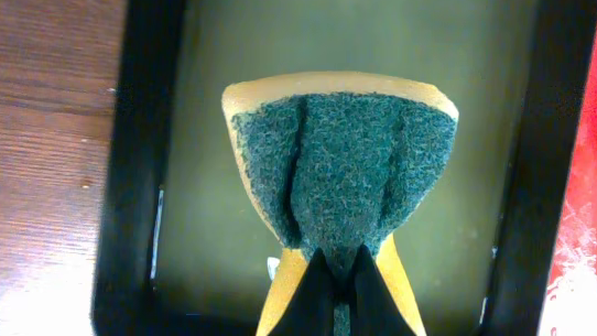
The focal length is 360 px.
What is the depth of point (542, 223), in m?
0.156
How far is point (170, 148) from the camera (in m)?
0.182
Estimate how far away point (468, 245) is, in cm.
18.6
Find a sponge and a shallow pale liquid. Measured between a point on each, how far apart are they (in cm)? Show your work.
Sponge: pixel (343, 133), depth ≈ 8.4 cm
Shallow pale liquid: pixel (412, 9), depth ≈ 18.1 cm
Difference in the image plane ≈ 7.3 cm
Depth difference = 18.1 - 8.4 = 9.7 cm
Straight-line distance = sqrt(difference in the image plane^2 + depth difference^2) = sqrt(7.3^2 + 9.7^2) = 12.1 cm
